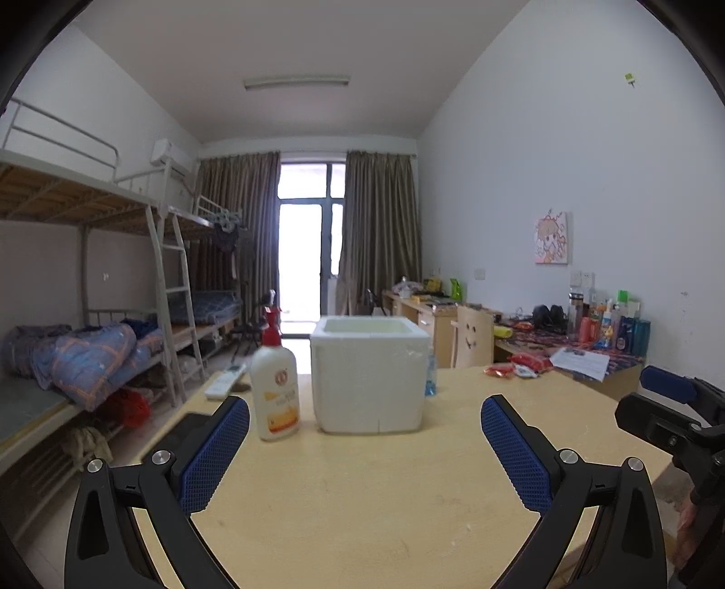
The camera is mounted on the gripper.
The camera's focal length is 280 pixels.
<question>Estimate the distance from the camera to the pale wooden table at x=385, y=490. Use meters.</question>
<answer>0.29 metres</answer>
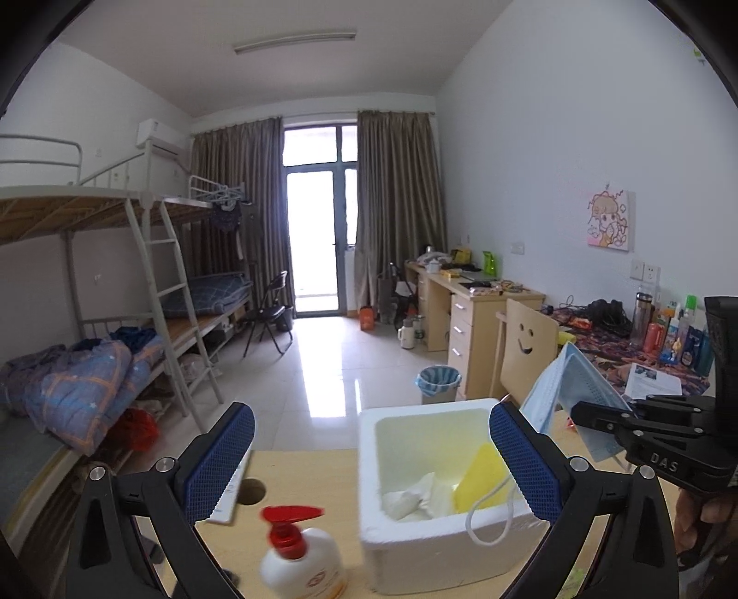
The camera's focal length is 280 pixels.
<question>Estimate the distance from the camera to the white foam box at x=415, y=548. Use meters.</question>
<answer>0.16 metres</answer>
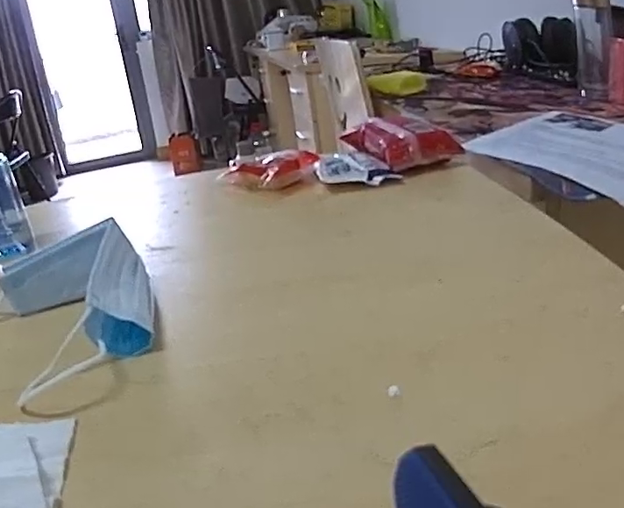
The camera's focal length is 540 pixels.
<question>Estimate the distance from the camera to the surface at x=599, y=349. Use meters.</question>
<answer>0.25 metres</answer>
